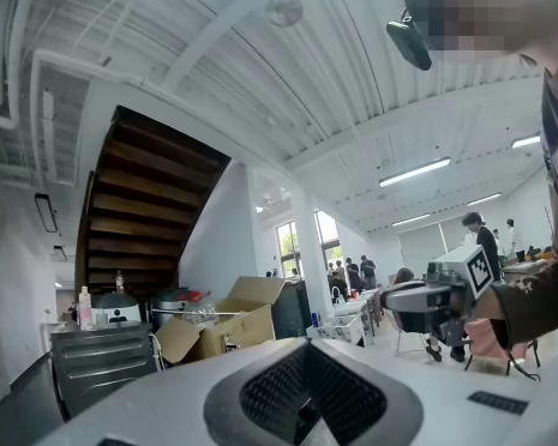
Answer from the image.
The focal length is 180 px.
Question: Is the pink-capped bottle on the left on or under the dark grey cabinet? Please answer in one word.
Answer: On

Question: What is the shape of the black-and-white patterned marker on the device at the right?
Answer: The marker is square.

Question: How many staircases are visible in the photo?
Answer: One staircase

Question: Roughly how far is the open cardboard box near (x=220, y=331) from the dark staircase near (x=148, y=223) in the actual scene?
Answer: Somewhere around 1.77 m.

Question: What distance is the spot at (x=382, y=98) from the camera at?
Answer: The depth is 1.59 m.

Question: Is the open cardboard box near (x=220, y=331) nearer to the camera than the dark staircase near (x=148, y=223), or the other way round?
Answer: Closer: the open cardboard box

